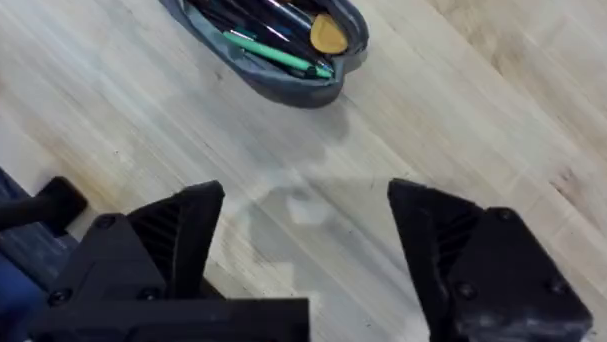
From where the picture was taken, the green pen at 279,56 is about 35.6 cm away.
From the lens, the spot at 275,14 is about 35.2 cm away.
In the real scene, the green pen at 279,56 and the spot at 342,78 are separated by 6.6 cm, point to point.
